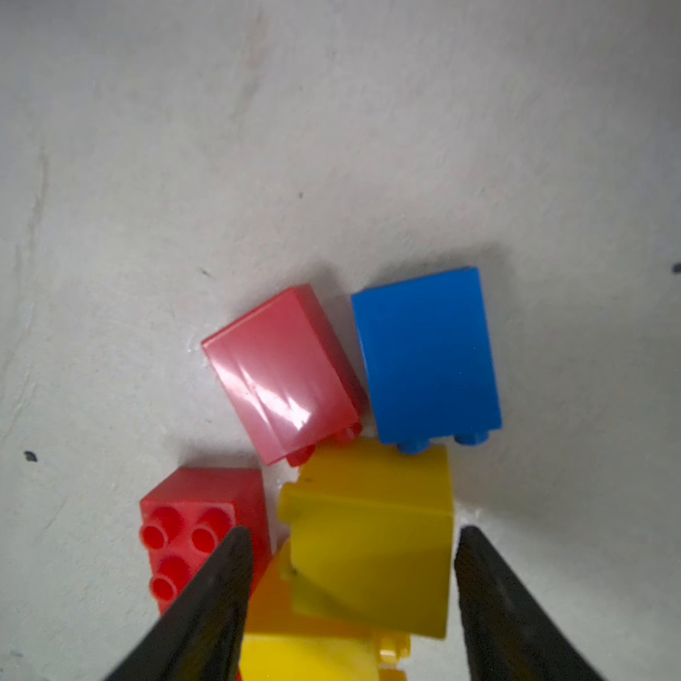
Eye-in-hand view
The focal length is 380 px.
<question>If a horizontal line swept down the image from its top edge, which would it touch first, the yellow brick seen at x=370, y=542 or the red brick seen at x=282, y=372?</question>
<answer>the red brick</answer>
<question>Would the blue brick seen at x=429, y=353 have a smaller row number than the yellow brick seen at x=370, y=542 in an image array where row 0 is the top?</question>
<answer>yes</answer>
<question>Picture this frame reflected across its vertical center line. On which side of the red brick seen at x=282, y=372, left or right, does the blue brick seen at x=429, y=353 land?</question>
<answer>left</answer>
<question>Seen from the camera, which direction should I sweep my arm to get from the blue brick seen at x=429, y=353 over to the red brick seen at x=282, y=372: left or right?</question>
<answer>left</answer>
